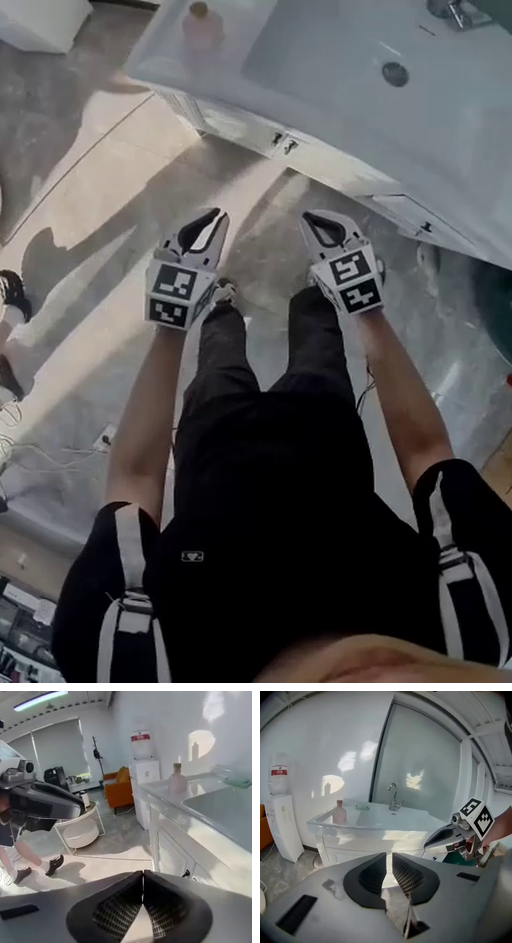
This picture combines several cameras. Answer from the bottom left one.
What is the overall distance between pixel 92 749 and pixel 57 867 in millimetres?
3674

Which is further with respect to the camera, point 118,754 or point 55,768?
point 118,754

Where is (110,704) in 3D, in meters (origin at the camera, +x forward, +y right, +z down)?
(2.984, -0.653, -3.602)

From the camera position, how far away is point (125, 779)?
2.15 metres

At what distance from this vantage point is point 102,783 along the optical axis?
4.07 metres

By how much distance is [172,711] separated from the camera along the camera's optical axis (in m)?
0.75

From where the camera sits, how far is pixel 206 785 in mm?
435

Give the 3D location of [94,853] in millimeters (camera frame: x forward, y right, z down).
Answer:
(1351, -366, 414)

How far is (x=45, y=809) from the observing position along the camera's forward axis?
0.503 ft

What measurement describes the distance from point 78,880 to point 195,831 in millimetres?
1176

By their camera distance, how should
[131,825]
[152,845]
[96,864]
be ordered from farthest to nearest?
[131,825] > [96,864] > [152,845]

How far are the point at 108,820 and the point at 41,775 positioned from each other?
11.664 ft

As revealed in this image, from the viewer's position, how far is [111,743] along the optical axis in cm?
351.8

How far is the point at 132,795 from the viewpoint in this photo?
2.03 metres

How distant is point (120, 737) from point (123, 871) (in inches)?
124.83

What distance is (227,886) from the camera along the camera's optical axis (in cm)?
16.9

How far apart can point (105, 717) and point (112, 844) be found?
4013mm

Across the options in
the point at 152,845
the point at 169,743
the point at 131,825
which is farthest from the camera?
the point at 131,825

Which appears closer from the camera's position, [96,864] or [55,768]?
[96,864]

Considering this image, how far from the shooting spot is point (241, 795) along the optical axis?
306 mm

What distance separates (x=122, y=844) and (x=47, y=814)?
1.29 meters

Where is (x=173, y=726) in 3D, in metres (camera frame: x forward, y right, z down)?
(0.805, 0.386, -0.780)

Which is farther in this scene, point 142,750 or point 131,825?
point 131,825
